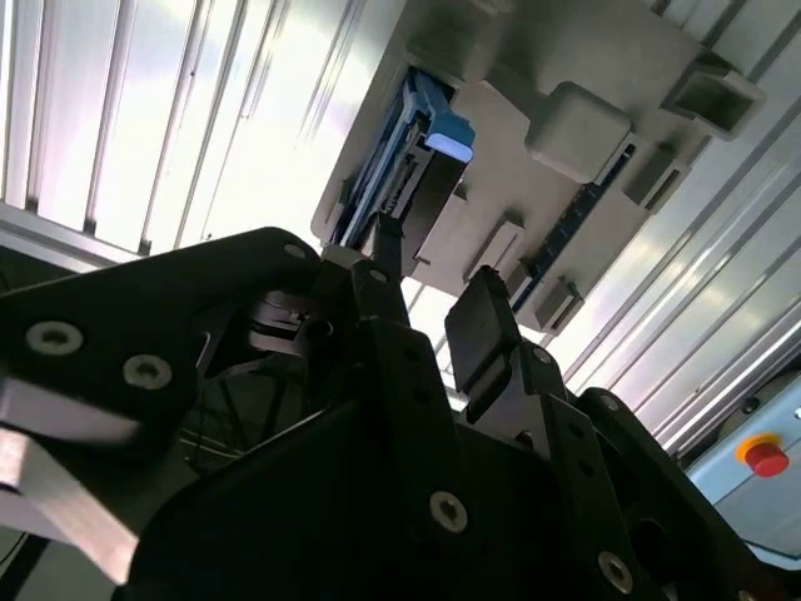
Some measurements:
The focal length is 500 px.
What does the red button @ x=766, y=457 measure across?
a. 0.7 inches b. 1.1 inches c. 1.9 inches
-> b.
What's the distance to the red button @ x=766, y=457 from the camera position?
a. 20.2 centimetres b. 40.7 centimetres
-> b.
